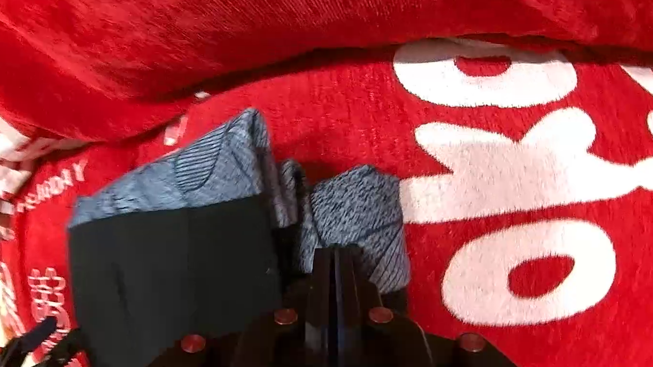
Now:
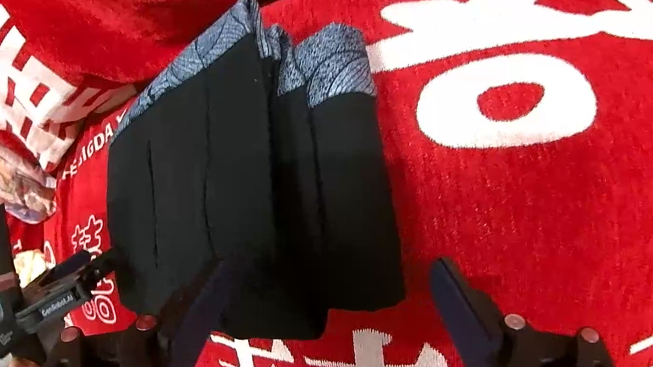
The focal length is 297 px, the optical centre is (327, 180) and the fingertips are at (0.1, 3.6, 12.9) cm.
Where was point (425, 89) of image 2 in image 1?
[457, 256]
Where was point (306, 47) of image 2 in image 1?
[331, 208]
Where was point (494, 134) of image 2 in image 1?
[517, 312]
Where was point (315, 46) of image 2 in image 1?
[345, 212]
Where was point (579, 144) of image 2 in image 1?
[589, 318]
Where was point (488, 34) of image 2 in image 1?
[535, 192]
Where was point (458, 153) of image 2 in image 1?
[477, 330]
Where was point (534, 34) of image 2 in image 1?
[579, 194]
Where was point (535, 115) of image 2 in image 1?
[559, 291]
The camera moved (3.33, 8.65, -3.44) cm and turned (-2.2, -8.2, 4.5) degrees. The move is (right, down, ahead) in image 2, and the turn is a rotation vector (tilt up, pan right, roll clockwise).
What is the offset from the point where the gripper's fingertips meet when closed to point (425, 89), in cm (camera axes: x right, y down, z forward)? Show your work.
Same point in image 1: (457, 256)
Lens distortion: too large to triangulate
Depth ≈ 17.3 cm
Right of the camera ≈ 6.1 cm
Down from the camera ≈ -5.7 cm
From the fingertips = (right, down, depth) - fingertips = (6.1, -5.7, 17.3) - (0.1, 3.6, 12.9) = (6.0, -9.3, 4.4) cm
Between the fingers? no
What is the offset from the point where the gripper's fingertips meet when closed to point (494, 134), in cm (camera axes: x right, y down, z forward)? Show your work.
Same point in image 1: (517, 312)
Lens distortion: too large to triangulate
Depth ≈ 15.0 cm
Right of the camera ≈ 9.6 cm
Down from the camera ≈ -2.6 cm
From the fingertips = (right, down, depth) - fingertips = (9.6, -2.6, 15.0) - (0.1, 3.6, 12.9) = (9.5, -6.2, 2.1) cm
Between the fingers? no
